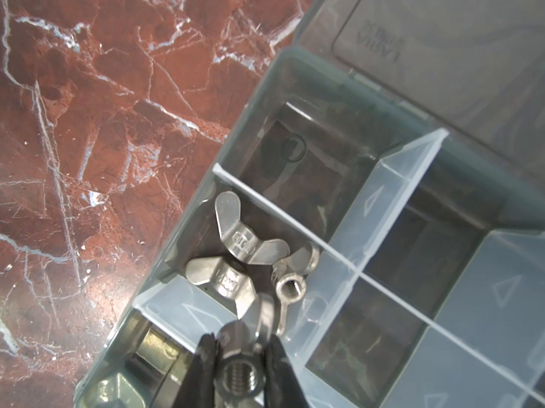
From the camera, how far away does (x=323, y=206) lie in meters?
0.17

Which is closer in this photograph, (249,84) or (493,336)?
(493,336)

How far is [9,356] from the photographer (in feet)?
0.51

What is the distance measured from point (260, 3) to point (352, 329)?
205mm

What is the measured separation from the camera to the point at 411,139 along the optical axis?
0.13m

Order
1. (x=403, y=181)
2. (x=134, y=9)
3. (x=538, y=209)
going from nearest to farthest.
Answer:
1. (x=403, y=181)
2. (x=538, y=209)
3. (x=134, y=9)

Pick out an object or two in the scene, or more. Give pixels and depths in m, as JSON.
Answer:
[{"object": "silver wing nut", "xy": [238, 380], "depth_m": 0.070}]

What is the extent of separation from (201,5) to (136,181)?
12.1cm

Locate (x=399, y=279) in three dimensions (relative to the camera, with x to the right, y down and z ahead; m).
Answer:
(0.075, 0.042, 0.166)

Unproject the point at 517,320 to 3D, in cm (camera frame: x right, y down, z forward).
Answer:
(10.5, 4.7, 12.7)

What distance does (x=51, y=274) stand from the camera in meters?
0.16

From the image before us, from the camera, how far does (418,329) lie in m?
0.17

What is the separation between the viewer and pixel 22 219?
0.16m

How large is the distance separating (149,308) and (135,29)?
0.17 metres

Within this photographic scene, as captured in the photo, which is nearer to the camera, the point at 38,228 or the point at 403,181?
the point at 403,181

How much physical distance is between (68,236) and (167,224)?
2.84 inches

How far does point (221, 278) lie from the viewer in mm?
144

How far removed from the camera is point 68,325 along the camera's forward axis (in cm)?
15.8
